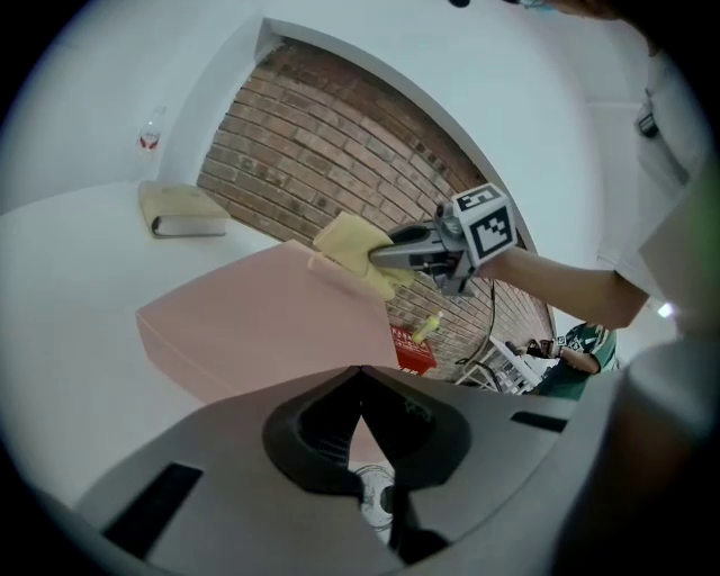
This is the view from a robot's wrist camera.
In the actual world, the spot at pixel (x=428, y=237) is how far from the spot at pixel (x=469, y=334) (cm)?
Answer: 139.2 centimeters.
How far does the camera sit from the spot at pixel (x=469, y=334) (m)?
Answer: 1.235 meters.
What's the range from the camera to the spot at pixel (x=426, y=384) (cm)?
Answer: 7.6 centimeters.
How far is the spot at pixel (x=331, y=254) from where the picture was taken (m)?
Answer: 0.247 meters.
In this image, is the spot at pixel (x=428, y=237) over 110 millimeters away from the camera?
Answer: Yes.
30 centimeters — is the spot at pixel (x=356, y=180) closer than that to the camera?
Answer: No.
